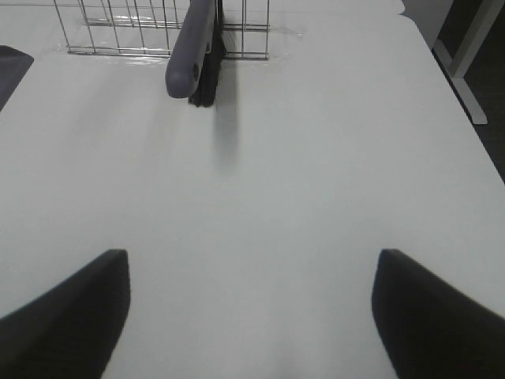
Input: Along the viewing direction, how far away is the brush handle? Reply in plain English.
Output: Depth: 39.9cm.
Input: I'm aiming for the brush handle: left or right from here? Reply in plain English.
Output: My answer: left.
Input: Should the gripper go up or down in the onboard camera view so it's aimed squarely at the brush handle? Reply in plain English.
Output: Move up in the image.
